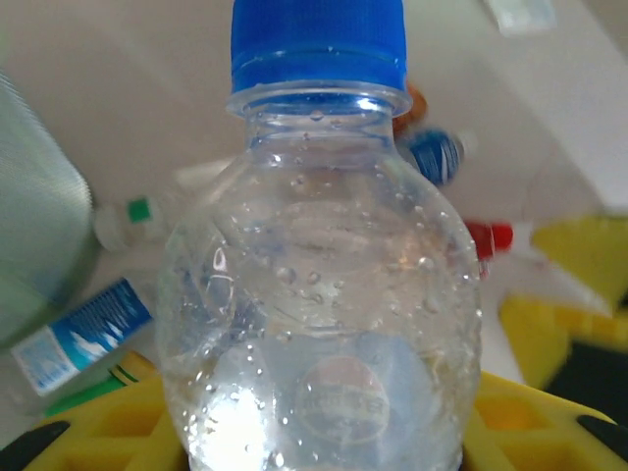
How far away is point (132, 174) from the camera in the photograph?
385mm

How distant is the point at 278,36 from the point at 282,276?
0.150 ft

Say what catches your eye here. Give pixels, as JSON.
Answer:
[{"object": "clear blue-capped bottle", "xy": [319, 294]}]

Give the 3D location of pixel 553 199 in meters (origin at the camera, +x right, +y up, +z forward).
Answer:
(0.284, 0.042, 0.453)

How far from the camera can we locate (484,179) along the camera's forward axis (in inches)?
17.60

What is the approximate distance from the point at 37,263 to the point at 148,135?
185 millimetres

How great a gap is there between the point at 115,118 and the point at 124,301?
8.43 inches

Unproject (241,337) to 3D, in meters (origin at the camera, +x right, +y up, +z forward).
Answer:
(-0.012, -0.017, 0.064)

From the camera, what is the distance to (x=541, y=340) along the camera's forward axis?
0.15 m

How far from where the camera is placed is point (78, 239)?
308 mm

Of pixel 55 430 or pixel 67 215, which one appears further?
pixel 67 215

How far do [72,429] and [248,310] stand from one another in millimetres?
34

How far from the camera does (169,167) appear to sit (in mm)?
393

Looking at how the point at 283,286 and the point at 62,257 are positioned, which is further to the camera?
the point at 62,257

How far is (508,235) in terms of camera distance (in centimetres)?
39.3

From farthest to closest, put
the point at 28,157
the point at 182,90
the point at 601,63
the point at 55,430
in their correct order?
the point at 601,63, the point at 182,90, the point at 28,157, the point at 55,430

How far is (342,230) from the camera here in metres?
0.07

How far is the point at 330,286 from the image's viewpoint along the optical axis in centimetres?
6.6
